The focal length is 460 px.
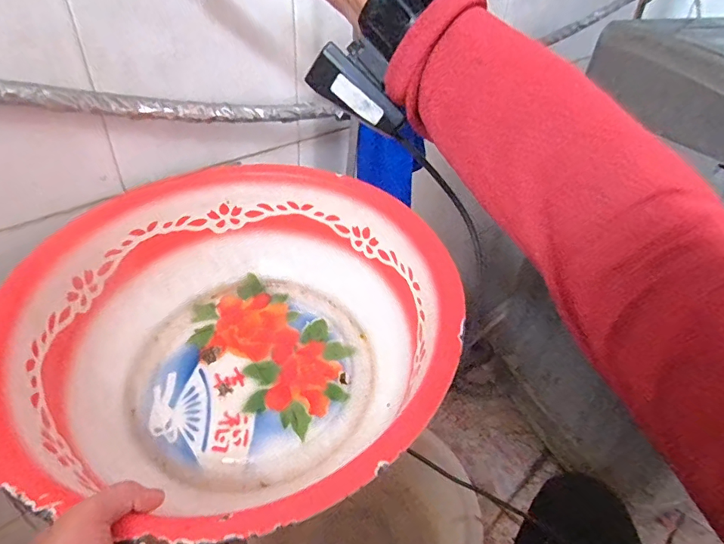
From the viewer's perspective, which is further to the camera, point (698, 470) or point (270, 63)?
point (270, 63)

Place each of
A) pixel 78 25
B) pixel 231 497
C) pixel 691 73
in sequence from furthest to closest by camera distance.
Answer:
pixel 691 73 > pixel 78 25 > pixel 231 497

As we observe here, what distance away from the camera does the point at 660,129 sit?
0.740 m

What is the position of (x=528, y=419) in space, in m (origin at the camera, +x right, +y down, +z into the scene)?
(0.442, 0.393, 1.200)

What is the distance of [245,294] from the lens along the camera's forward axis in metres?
0.551

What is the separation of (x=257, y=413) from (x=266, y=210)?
0.777ft

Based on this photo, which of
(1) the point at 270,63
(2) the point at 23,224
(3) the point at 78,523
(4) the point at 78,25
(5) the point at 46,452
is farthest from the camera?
(1) the point at 270,63

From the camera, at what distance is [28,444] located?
31.0 cm

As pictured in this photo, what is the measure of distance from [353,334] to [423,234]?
14.2 centimetres

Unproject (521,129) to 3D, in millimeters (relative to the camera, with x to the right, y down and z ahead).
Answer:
(83, -74, 243)

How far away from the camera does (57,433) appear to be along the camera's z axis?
35.1 cm

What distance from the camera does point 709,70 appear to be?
2.142 feet

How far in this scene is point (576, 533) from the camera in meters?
0.569

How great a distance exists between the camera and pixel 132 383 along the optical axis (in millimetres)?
464

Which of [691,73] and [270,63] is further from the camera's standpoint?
[691,73]

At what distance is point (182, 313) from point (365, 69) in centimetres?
36.1

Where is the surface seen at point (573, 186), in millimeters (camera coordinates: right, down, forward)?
(105, -42, 231)

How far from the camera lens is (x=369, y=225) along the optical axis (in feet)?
1.648

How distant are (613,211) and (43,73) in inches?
18.36

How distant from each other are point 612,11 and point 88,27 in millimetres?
1042

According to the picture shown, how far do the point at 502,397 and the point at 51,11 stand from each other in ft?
3.987

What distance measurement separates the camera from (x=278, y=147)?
649mm

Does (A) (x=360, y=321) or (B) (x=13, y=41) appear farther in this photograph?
(A) (x=360, y=321)
